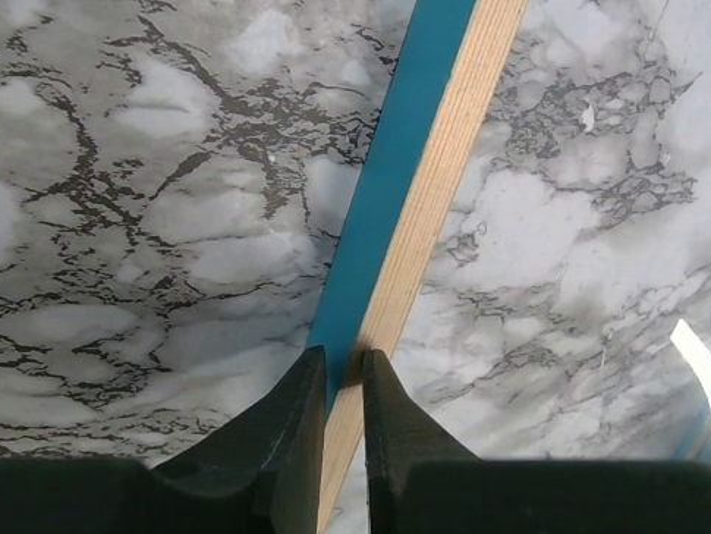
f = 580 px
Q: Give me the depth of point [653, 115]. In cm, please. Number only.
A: 20.0
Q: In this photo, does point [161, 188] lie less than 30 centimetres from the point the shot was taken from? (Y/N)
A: Y.
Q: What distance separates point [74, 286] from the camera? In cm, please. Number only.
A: 12.2
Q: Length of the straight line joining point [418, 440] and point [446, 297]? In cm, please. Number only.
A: 10.2
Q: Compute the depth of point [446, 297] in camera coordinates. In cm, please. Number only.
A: 18.4
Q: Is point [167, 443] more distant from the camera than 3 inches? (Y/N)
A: Y.
